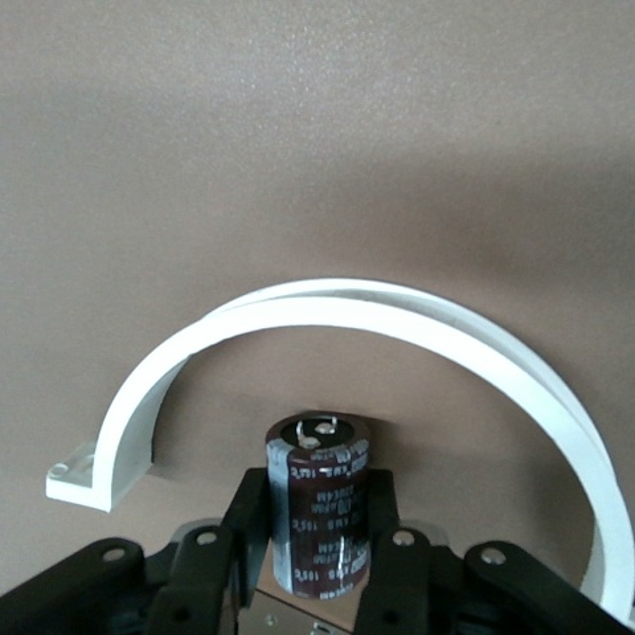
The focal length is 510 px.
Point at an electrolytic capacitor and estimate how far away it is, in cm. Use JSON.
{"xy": [318, 462], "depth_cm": 13.5}
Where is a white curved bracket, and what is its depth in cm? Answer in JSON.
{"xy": [359, 310], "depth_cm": 12.2}
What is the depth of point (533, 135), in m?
0.123
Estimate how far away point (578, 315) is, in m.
0.134
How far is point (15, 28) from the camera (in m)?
0.146
